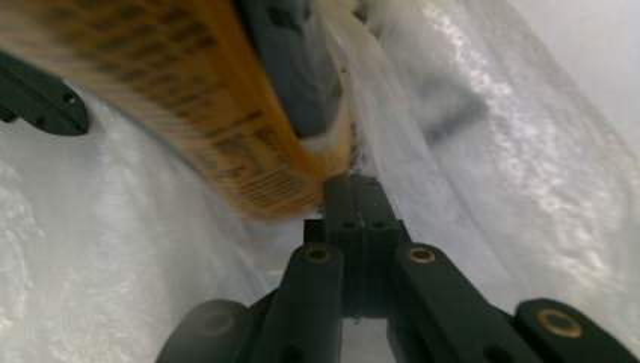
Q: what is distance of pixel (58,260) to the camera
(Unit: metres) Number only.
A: 0.123
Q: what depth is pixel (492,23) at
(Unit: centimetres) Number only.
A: 12.1
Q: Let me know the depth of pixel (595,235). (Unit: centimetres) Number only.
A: 9.3
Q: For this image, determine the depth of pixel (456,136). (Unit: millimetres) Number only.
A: 114
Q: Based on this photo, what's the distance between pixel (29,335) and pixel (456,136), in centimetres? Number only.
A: 16.2
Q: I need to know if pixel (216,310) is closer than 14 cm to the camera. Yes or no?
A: yes
